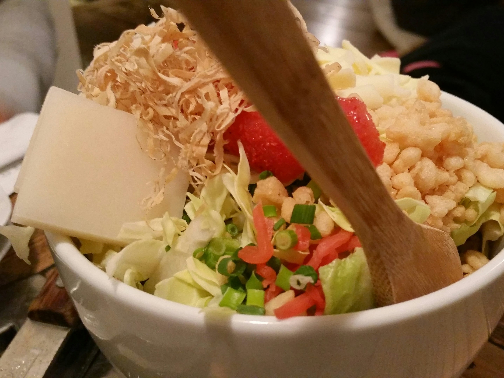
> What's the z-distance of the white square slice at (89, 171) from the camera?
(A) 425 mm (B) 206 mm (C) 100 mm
B
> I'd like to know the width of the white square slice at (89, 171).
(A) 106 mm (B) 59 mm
B
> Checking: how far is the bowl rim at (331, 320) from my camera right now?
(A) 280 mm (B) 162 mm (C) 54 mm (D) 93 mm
B
